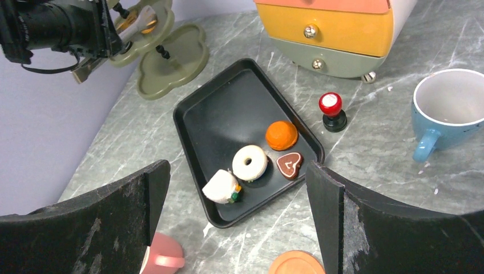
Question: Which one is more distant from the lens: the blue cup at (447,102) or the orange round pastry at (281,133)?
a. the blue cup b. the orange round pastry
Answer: b

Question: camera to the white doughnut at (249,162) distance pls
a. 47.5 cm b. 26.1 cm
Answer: a

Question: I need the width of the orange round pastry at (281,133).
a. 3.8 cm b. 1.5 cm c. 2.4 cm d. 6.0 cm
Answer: d

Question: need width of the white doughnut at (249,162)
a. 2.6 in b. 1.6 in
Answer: a

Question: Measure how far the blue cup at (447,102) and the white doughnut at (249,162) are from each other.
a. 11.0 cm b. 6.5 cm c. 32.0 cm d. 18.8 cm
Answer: c

